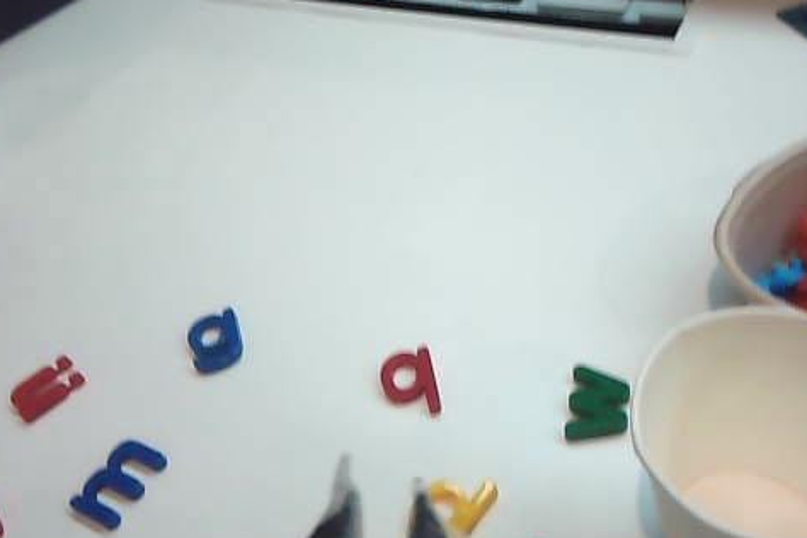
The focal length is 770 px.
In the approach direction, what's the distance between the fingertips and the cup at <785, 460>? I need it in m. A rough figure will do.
0.12

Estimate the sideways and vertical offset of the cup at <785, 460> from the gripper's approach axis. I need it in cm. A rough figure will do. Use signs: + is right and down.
(+12, +13)

